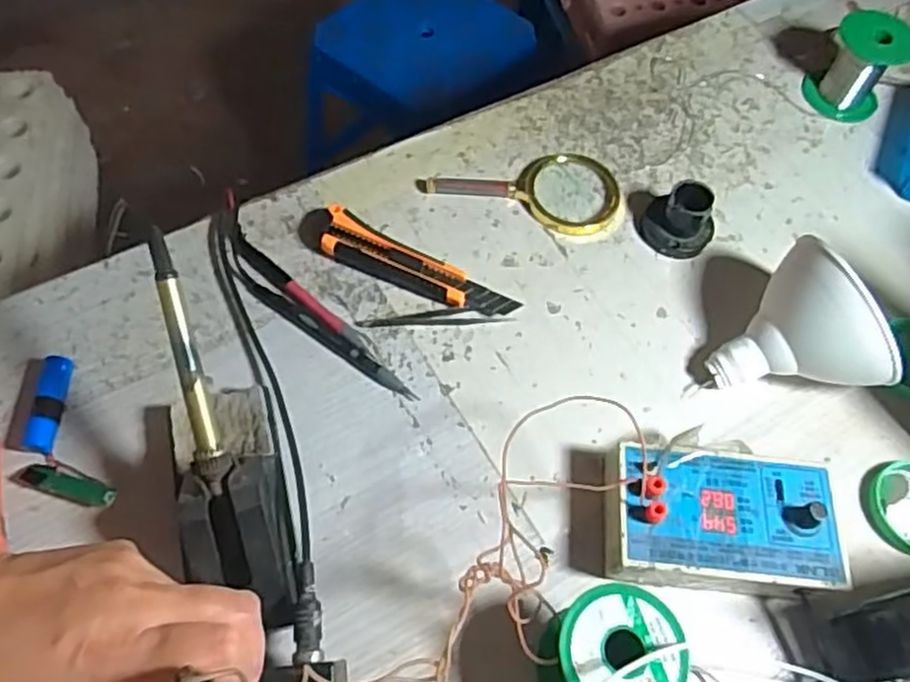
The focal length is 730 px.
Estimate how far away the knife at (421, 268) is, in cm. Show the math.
Edges: (308, 212), (504, 316)
Physical span parallel to the image plane ≈ 17.1 cm
Span in the image = √((504 − 308)² + (316 − 212)²) = 222 px
Distance from the camera = focal length × physical span / span in the image = 730 × 17.1 / 222 = 56.2 cm
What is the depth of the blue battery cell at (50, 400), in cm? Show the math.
Edges: (60, 355), (36, 454)
Physical span parallel to the image plane ≈ 6.8 cm
Span in the image = √((60 − 36)² + (454 − 355)²) = 102 px
Distance from the camera = focal length × physical span / span in the image = 730 × 6.8 / 102 = 48.7 cm
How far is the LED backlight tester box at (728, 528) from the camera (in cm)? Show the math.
Edges: (604, 512), (840, 535)
Physical span parallel to the image plane ≈ 15.0 cm
Span in the image = √((840 − 604)² + (535 − 512)²) = 237 px
Distance from the camera = focal length × physical span / span in the image = 730 × 15.0 / 237 = 46.2 cm
